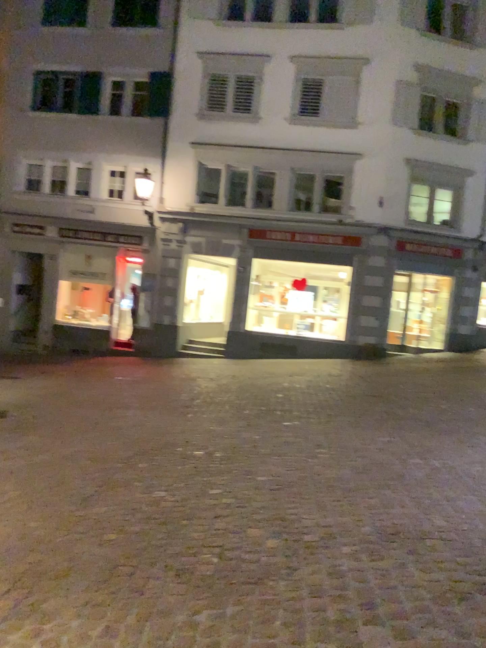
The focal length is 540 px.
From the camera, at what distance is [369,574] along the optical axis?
2545 millimetres

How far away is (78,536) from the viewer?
3.07 metres

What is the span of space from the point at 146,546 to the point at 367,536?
3.99 feet

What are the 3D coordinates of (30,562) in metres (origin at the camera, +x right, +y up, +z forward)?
(-1.09, -1.26, 2.76)

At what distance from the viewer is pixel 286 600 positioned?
2.32m

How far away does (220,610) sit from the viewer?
2262 millimetres

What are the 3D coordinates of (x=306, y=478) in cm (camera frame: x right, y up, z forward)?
(49, -123, 409)

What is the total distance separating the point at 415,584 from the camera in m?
2.44

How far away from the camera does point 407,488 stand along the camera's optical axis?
3803 millimetres

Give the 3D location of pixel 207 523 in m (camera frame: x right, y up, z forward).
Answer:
(-0.21, -1.24, 3.22)

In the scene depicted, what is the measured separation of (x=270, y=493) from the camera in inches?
148

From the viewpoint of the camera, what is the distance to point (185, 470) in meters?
4.30

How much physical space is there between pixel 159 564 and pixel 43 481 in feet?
5.74

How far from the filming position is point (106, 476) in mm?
4176
